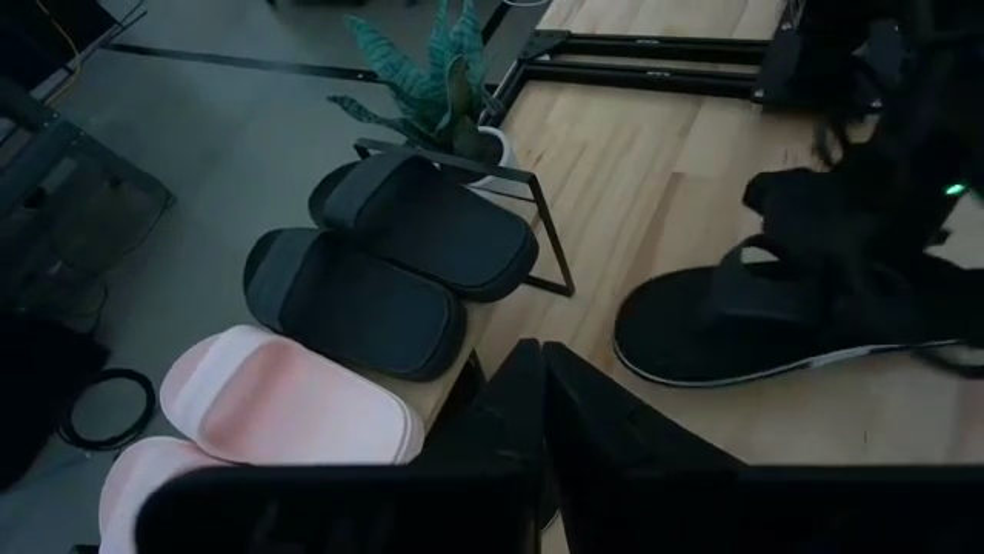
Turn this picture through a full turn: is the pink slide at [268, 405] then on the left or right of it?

left

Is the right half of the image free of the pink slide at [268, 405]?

yes

